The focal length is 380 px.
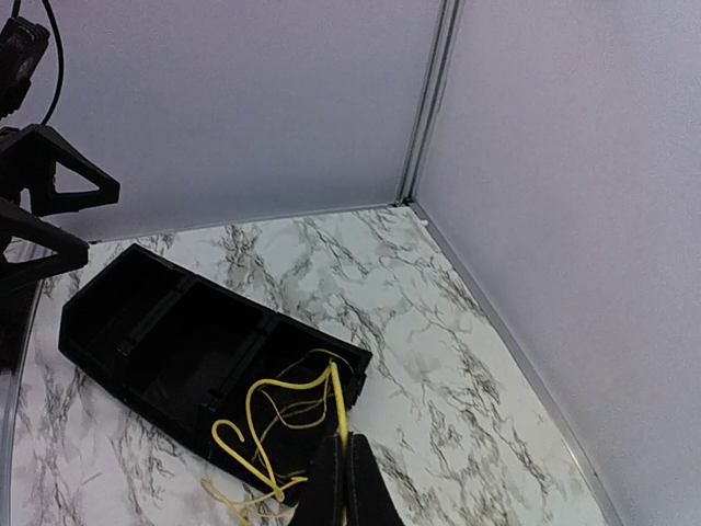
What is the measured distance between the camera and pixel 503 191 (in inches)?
21.37

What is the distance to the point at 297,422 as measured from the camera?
407 millimetres

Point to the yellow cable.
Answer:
(274,406)

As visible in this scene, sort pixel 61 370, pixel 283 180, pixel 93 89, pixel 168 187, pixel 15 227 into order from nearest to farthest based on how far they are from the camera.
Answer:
pixel 15 227 → pixel 61 370 → pixel 93 89 → pixel 168 187 → pixel 283 180

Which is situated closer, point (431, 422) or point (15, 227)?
point (15, 227)

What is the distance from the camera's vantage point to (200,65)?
51.1 centimetres

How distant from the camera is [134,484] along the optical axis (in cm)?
32.0

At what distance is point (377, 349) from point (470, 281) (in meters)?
0.228

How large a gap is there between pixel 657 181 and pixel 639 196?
3.1 cm

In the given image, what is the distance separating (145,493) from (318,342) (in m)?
0.265

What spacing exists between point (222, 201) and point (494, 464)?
2.062 ft

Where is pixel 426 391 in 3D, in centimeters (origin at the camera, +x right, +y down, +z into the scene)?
(11.0, 17.0, 46.1)

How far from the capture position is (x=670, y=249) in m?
0.291

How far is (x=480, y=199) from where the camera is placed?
1.976ft

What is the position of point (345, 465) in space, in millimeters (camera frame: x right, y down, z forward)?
(1, 49, 81)

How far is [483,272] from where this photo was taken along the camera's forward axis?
0.616 metres

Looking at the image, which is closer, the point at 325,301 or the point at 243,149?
the point at 325,301

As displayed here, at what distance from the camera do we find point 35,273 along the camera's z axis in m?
0.158
